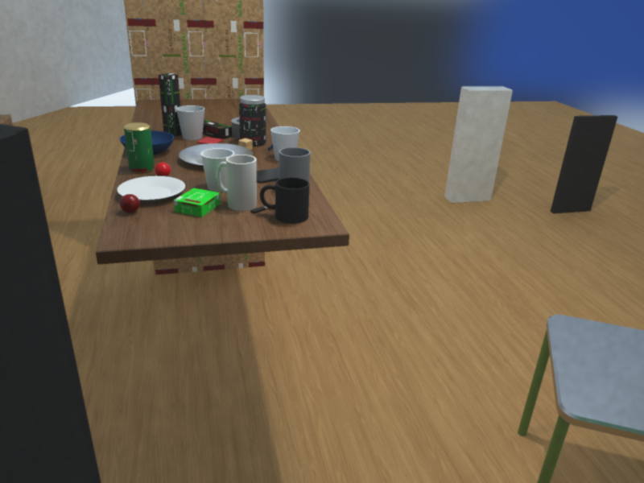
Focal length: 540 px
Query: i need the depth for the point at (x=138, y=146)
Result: 1.39 metres
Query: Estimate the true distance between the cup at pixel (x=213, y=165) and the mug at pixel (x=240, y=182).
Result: 0.13 metres
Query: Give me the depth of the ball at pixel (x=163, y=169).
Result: 1.39 metres
